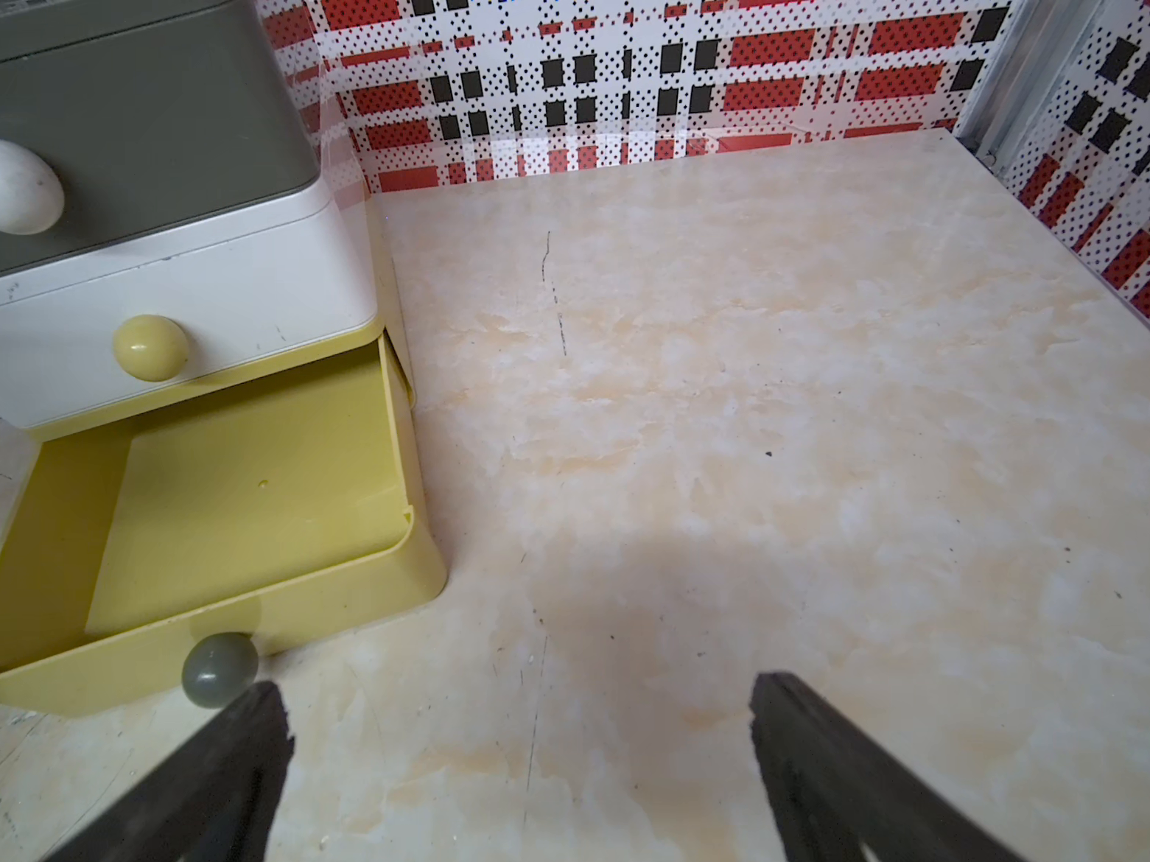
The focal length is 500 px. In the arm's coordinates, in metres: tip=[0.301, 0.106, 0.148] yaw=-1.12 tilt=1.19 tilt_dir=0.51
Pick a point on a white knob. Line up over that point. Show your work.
White knob: at (4, 186)
Spot straight below the gripper: (567, 813)
Offset right in the picture ≈ -0.171 m
Offset up in the picture ≈ 0.144 m
Picture right, in the arm's axes = (cos(yaw), sin(yaw)) = (cos(-1.12), sin(-1.12)) = (0.436, -0.900)
Picture up, in the arm's axes = (-sin(yaw), cos(yaw)) = (0.900, 0.436)
Move = offset right × picture right + offset up × picture up = -0.171 × (0.436, -0.900) + 0.144 × (0.900, 0.436) = (0.055, 0.217) m
Goal = tip + move = (0.301, 0.106) + (0.055, 0.217) = (0.356, 0.323) m
Distance to move = √(0.055² + 0.217²) = 0.224 m
Lined up before the move (within 0.02 m)? 0.224 ≥ 0.02, so no
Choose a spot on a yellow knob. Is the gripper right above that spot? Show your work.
Yellow knob: at (151, 342)
Spot straight below the gripper: (567, 813)
Offset right in the picture ≈ -0.171 m
Offset up in the picture ≈ 0.151 m
Picture right, in the arm's axes = (cos(yaw), sin(yaw)) = (cos(-1.12), sin(-1.12)) = (0.436, -0.900)
Picture up, in the arm's axes = (-sin(yaw), cos(yaw)) = (0.900, 0.436)
Move = offset right × picture right + offset up × picture up = -0.171 × (0.436, -0.900) + 0.151 × (0.900, 0.436) = (0.061, 0.220) m
Goal = tip + move = (0.301, 0.106) + (0.061, 0.220) = (0.362, 0.326) m
Distance to move = √(0.061² + 0.220²) = 0.228 m
Lined up (within 0.02 m)? 0.228 ≥ 0.02, so no
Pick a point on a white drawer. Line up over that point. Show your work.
White drawer: at (264, 292)
Spot straight below the gripper: (567, 813)
Offset right in the picture ≈ -0.129 m
Offset up in the picture ≈ 0.181 m
Picture right, in the arm's axes = (cos(yaw), sin(yaw)) = (cos(-1.12), sin(-1.12)) = (0.436, -0.900)
Picture up, in the arm's axes = (-sin(yaw), cos(yaw)) = (0.900, 0.436)
Move = offset right × picture right + offset up × picture up = -0.129 × (0.436, -0.900) + 0.181 × (0.900, 0.436) = (0.107, 0.195) m
Goal = tip + move = (0.301, 0.106) + (0.107, 0.195) = (0.408, 0.301) m
Distance to move = √(0.107² + 0.195²) = 0.222 m
Lined up before the move (within 0.02 m)? 0.222 ≥ 0.02, so no
